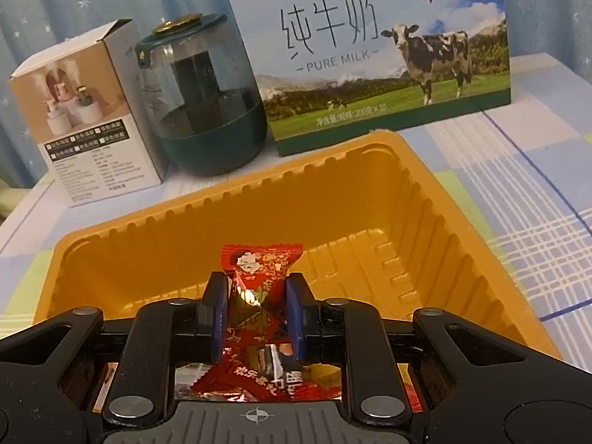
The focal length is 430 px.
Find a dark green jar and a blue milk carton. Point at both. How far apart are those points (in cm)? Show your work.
Dark green jar: at (204, 108), depth ≈ 42.9 cm
Blue milk carton: at (376, 31), depth ≈ 38.5 cm
Gap across the image ≈ 18.2 cm
Depth gap = 42.9 - 38.5 = 4.4 cm
Total distance = sqrt(gap across the image^2 + depth gap^2) = sqrt(18.2^2 + 4.4^2) = 18.7 cm
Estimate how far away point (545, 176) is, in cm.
30.4
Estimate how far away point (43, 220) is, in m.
0.50
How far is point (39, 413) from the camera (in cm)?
5.1
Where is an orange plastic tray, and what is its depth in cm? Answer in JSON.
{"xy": [383, 232], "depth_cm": 30.5}
